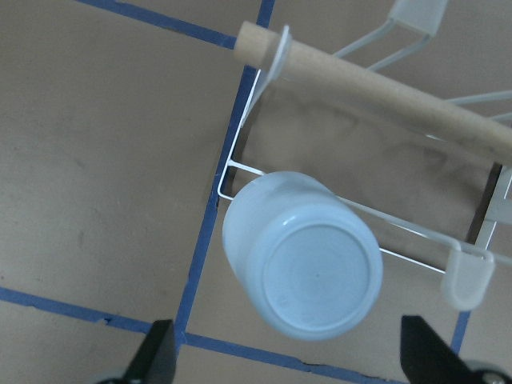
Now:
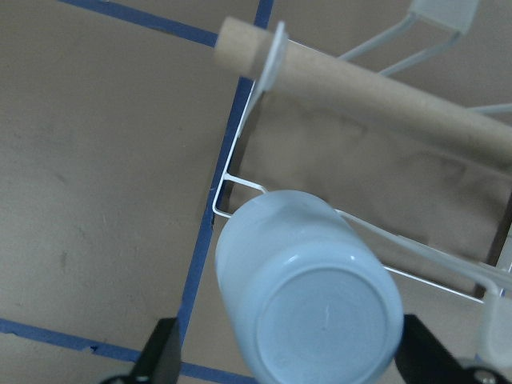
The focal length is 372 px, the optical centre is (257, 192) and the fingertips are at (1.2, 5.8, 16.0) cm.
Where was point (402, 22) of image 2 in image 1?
[383, 26]
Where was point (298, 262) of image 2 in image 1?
[297, 220]
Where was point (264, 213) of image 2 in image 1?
[268, 187]
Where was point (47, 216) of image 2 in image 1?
[66, 198]
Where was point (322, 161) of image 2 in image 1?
[316, 149]
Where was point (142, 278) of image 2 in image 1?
[153, 256]
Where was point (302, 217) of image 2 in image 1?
[298, 188]
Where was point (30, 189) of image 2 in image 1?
[50, 173]
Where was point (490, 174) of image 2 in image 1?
[467, 162]
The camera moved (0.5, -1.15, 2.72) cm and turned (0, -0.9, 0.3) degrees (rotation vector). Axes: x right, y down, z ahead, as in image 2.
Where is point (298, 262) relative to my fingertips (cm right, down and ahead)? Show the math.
In image 1: (297, 220)
Lens distortion: small
Corrected for the turn = (297, 220) rotated by (0, 0.9, -0.3) degrees = (303, 220)
Disparity in y = 220 − 262 = -42 px
Pixels from centre = 220 − 192 = 28 px
Depth = (focal length × move down − pixels from centre × move ahead) ÷ disparity = (372 × (-1.15) − 28 × 2.72) ÷ (-42) = (-427.8 − 76.16) ÷ (-42) = -503.96 ÷ (-42) = 12.0 cm
Right of the camera = (x − centre x) × depth ÷ focal length = (298 − 257) × 12.0 ÷ 372 = 1.3 cm
Down from the camera = (y − centre y) × depth ÷ focal length = (262 − 192) × 12.0 ÷ 372 = 2.3 cm
From the fingertips = (right, down, depth) − fingertips = (1.3, 2.3, 12.0) − (1.2, 5.8, 16.0) = (0.1, -3.5, -4.0) cm
Is that point where the fingertips would close? no
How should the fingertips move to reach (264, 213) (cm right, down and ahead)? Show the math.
In image 1: (268, 187)
Lens distortion: small
Corrected for the turn = (268, 187) rotated by (0, 0.9, -0.3) degrees = (274, 187)
Disparity in y = 187 − 213 = -26 px
Pixels from centre = 187 − 192 = -5 px
Depth = (focal length × move down − pixels from centre × move ahead) ÷ disparity = (372 × (-1.15) − (-5) × 2.72) ÷ (-26) = (-427.8 − (-13.6)) ÷ (-26) = -414.2 ÷ (-26) = 15.9 cm
Right of the camera = (x − centre x) × depth ÷ focal length = (264 − 257) × 15.9 ÷ 372 = 0.3 cm
Down from the camera = (y − centre y) × depth ÷ focal length = (213 − 192) × 15.9 ÷ 372 = 0.9 cm
From the fingertips = (right, down, depth) − fingertips = (0.3, 0.9, 15.9) − (1.2, 5.8, 16.0) = (-0.9, -4.9, -0.1) cm
Is that point where the fingertips would close? no
